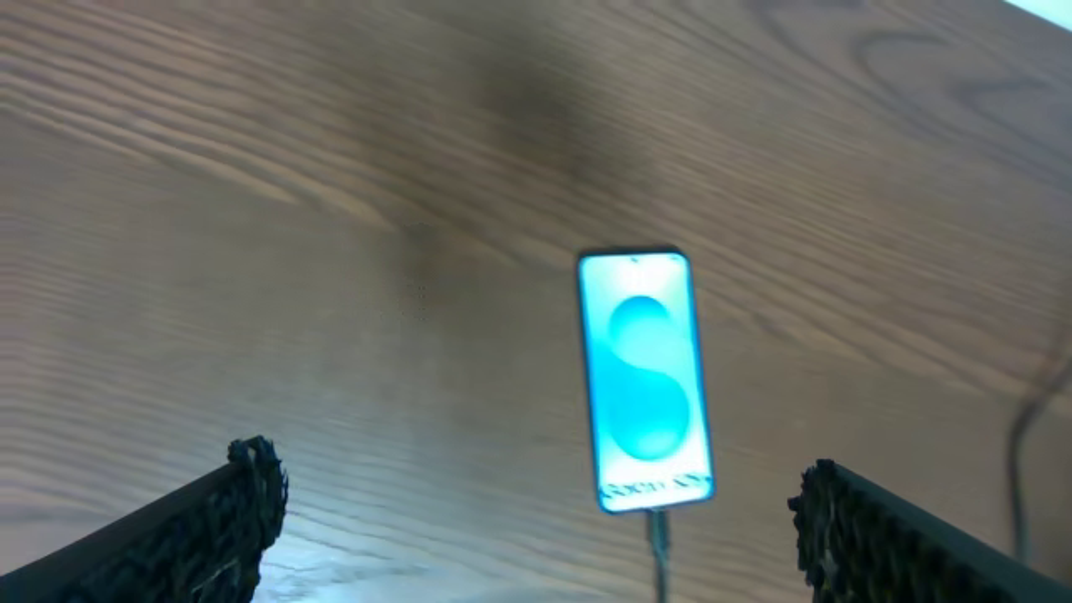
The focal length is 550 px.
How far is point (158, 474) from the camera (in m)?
0.28
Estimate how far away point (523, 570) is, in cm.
31.3
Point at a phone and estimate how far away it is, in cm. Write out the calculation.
Position in the image: (654, 458)
Opposite edges: (632, 249), (657, 506)
Apparent size = sqrt((657 - 632)**2 + (506 - 249)**2) = 258 px
Real size ~ 15.8 cm
Distance = focal length * real size / apparent size = 550 * 15.8 / 258 = 33.7 cm
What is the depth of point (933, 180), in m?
0.42
